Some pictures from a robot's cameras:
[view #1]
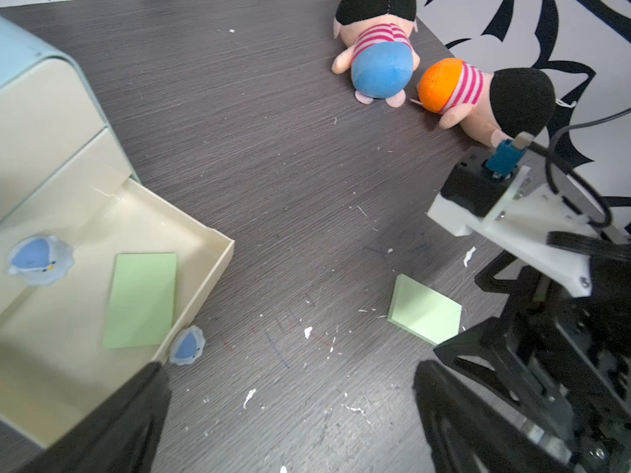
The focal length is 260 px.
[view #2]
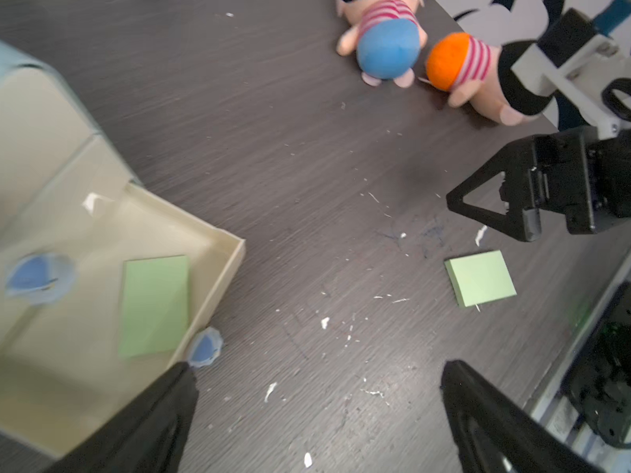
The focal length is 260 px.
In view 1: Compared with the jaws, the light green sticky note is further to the right in the image.
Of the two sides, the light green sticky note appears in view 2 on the left.
